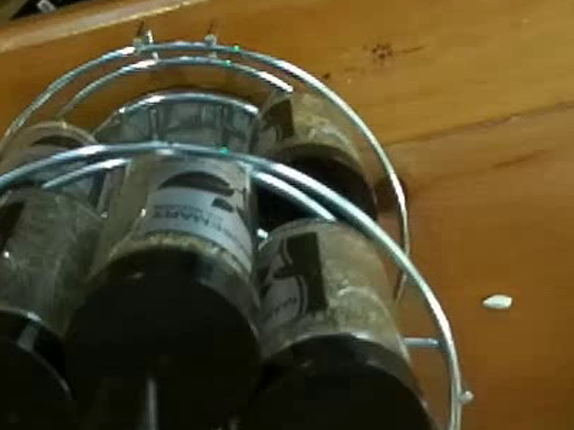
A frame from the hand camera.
[INFO] the spot at column 33, row 363 vs the spot at column 222, row 91 nearer: spot at column 33, row 363
[INFO] the spot at column 222, row 91 distance from the spot at column 487, row 124 (cm): 11.4
[INFO] proximity winner the spot at column 63, row 259 vs the spot at column 163, row 54: spot at column 63, row 259
[INFO] estimated depth of the spot at column 513, row 201 (cm): 46.6
[INFO] depth to the spot at column 472, row 247 (cm): 47.3
